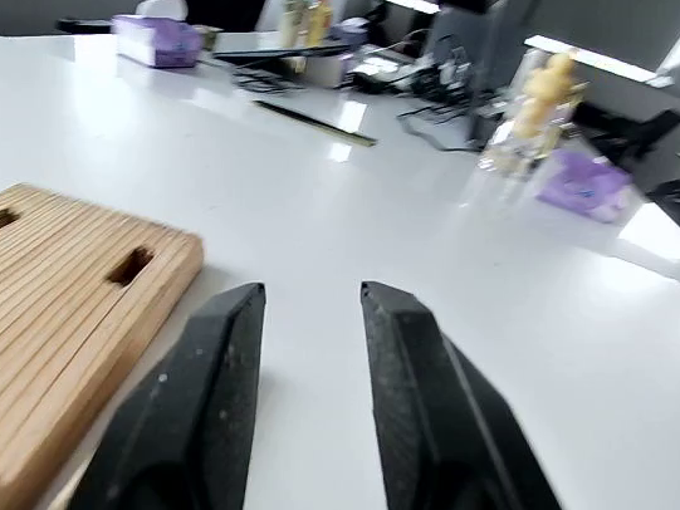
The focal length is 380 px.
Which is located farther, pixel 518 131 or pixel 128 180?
pixel 518 131

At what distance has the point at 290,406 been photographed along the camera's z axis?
20.0 cm

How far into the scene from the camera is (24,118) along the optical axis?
1.252 ft

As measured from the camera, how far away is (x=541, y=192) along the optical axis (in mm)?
625

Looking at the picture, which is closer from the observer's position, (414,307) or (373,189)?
(414,307)

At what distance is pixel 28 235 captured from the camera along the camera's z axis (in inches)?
8.36

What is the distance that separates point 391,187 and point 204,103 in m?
0.316

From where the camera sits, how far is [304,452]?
0.181 metres

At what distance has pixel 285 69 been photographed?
2.909 ft

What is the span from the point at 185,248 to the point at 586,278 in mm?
418

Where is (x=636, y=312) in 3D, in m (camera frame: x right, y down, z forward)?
(0.299, 0.058, 0.399)

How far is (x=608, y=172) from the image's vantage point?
0.619 meters

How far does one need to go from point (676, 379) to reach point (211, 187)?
438 millimetres

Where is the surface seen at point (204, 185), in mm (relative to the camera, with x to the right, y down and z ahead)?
(-134, -69, 373)

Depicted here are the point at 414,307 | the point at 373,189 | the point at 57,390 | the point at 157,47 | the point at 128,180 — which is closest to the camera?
the point at 414,307

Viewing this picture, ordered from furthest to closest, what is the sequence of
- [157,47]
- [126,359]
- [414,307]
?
[157,47] → [126,359] → [414,307]

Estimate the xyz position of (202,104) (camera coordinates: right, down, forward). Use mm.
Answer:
(-205, -224, 570)

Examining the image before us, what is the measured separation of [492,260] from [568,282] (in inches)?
3.32

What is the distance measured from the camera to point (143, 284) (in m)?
0.205

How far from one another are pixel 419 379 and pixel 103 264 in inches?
8.15

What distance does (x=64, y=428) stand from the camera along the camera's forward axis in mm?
146

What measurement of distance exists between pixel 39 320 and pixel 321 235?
225 mm

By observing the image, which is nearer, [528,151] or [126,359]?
[126,359]
